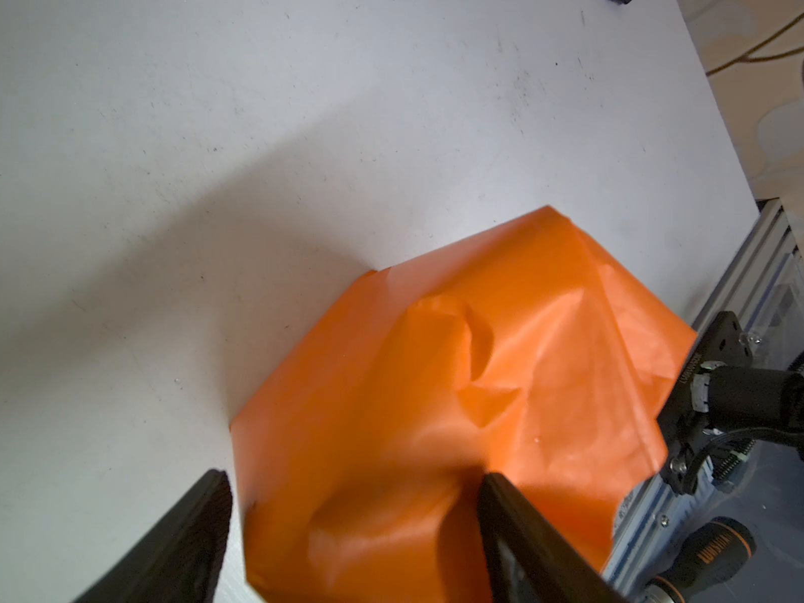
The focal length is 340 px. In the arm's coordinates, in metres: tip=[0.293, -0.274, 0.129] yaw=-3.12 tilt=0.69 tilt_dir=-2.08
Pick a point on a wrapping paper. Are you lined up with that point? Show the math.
Wrapping paper: at (500, 366)
Going straight down, the gripper lands at: (354, 491)
Gap right in the image ≈ 0.036 m
Gap up in the image ≈ 0.033 m
Image right, in the arm's axes = (cos(yaw), sin(yaw)) = (cos(-3.12), sin(-3.12)) = (-1.000, -0.022)
Image up, in the arm's axes = (-sin(yaw), cos(yaw)) = (0.022, -1.000)
Move = gap right × image right + gap up × image up = 0.036 × (-1.000, -0.022) + 0.033 × (0.022, -1.000) = (-0.035, -0.034) m
Target = tip + move = (0.293, -0.274) + (-0.035, -0.034) = (0.258, -0.308) m
Distance to move = √((-0.035)² + (-0.034)²) = 0.049 m
Lined up (within 0.02 m)? 0.049 ≥ 0.02, so no
